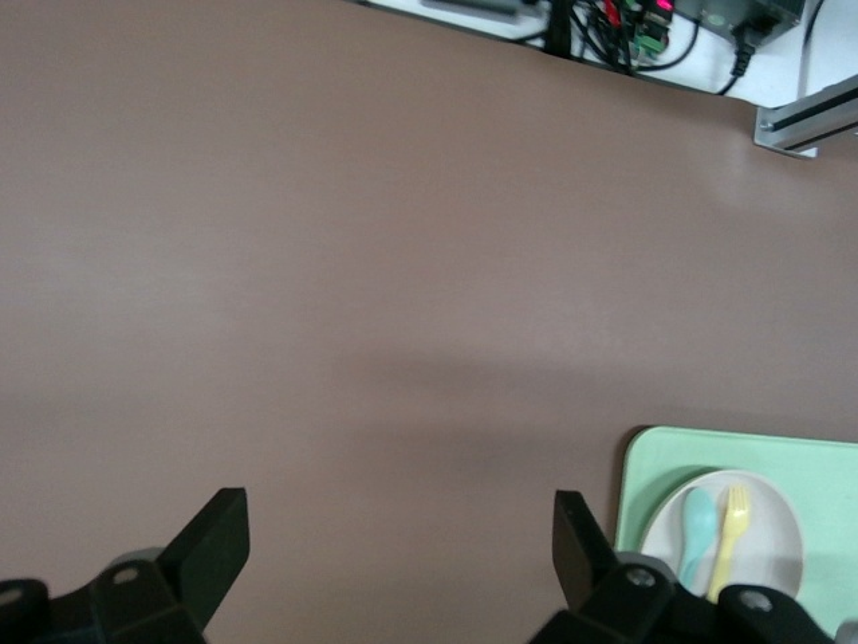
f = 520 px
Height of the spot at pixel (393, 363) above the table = 0.000 meters
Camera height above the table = 0.457 meters
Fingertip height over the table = 0.294 meters
